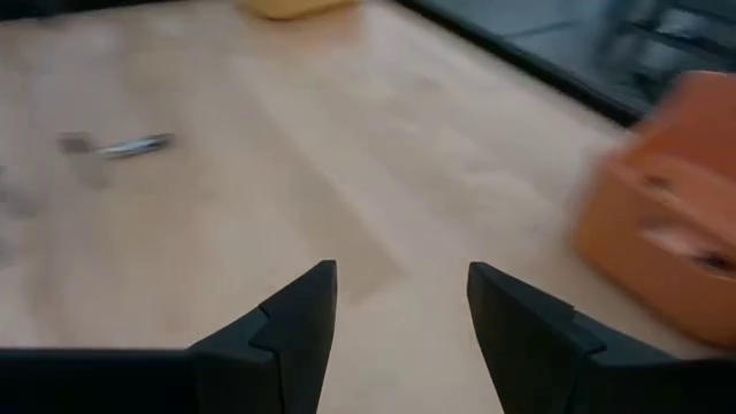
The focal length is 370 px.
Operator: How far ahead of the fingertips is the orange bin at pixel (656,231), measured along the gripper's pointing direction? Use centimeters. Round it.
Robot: around 9 centimetres
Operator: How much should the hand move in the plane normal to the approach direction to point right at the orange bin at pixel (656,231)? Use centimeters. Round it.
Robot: 15 centimetres to the right, 3 centimetres down
